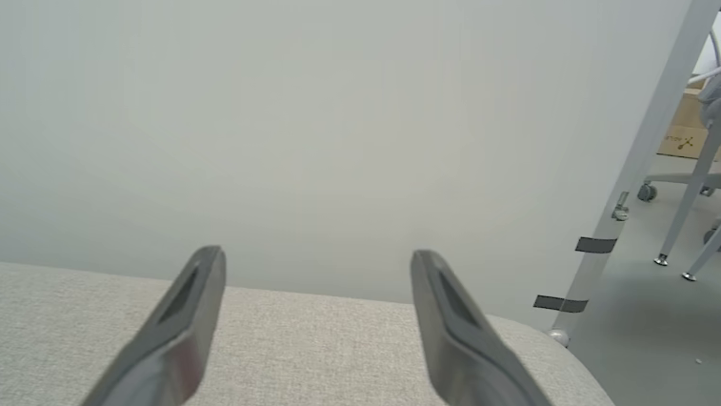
[request] How far off is the surface at (77,300) from whoever took this picture, in inches? Reply in plain English.
[reply] In camera coordinates, the surface at (77,300) has a depth of 15.0 inches.
[request] What's the as-the-crow-flies distance from the surface at (77,300) to the surface at (202,83), in inches? Reply in plain English.
[reply] The distance of the surface at (77,300) from the surface at (202,83) is about 11.1 inches.
[request] Q: distance between the surface at (578,240) and the surface at (694,232), in inches? Reply in plain English.
[reply] As the crow flies, the surface at (578,240) to the surface at (694,232) is 62.8 inches.
[request] How far back from the lens is the surface at (437,350), in inches? Reply in plain English.
[reply] The distance between the lens and the surface at (437,350) is 3.4 inches.
[request] Give me the range from the camera to the surface at (578,240). Report lengths in inches. Reply in plain English.
[reply] Relative to the camera, the surface at (578,240) sits at a depth of 24.3 inches.
[request] Tell me the distance from the viewpoint to the surface at (202,83). Report lengths in inches. Reply in plain English.
[reply] The z-distance from the camera to the surface at (202,83) is 21.2 inches.
[request] Range to the surface at (61,218), in inches? Reply in plain English.
[reply] The distance from the camera to the surface at (61,218) is 24.5 inches.
